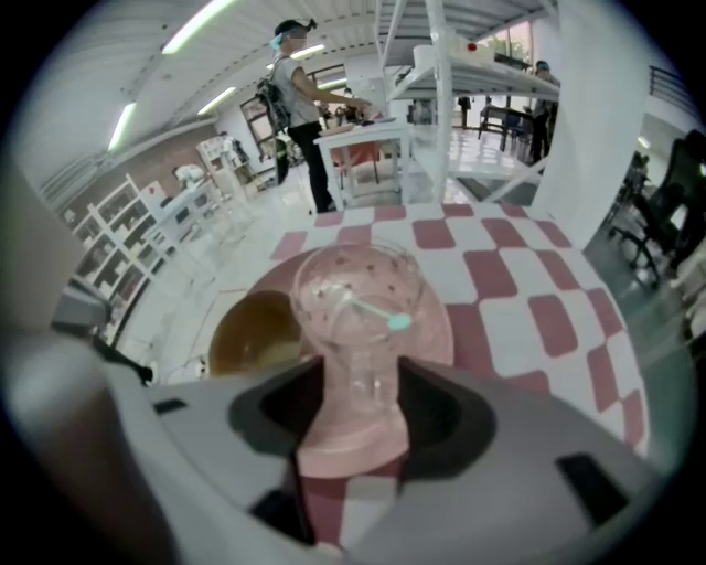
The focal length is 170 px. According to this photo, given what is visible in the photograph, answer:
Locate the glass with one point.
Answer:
(355, 299)

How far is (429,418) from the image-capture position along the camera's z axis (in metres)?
0.059

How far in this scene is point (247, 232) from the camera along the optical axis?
1.584 metres

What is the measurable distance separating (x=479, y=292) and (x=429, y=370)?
0.458ft

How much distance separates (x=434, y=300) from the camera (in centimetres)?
14.3

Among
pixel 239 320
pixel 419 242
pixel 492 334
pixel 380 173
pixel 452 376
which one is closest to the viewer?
pixel 452 376

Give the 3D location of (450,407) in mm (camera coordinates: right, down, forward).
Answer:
(35, 51, 50)

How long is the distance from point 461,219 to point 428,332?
195 mm

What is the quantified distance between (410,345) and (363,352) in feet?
0.149

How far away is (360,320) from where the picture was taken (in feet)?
0.562

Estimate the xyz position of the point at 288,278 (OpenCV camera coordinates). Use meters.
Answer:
(-0.099, 0.002, 0.222)

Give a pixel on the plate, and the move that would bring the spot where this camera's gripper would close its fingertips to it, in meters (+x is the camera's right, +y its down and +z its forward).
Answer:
[436, 326], offset (0.073, -0.011, 0.025)

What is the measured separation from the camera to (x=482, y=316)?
0.492 ft

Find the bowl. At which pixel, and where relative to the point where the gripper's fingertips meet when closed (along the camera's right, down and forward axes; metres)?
[252, 332], offset (-0.122, 0.014, 0.067)

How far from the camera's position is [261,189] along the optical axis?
7.385 ft

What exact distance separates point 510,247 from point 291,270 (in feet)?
1.021

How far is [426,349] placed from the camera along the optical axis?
129 mm

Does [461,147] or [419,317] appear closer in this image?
[419,317]

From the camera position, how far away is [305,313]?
0.617ft

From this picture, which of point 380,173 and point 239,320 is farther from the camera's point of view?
point 380,173
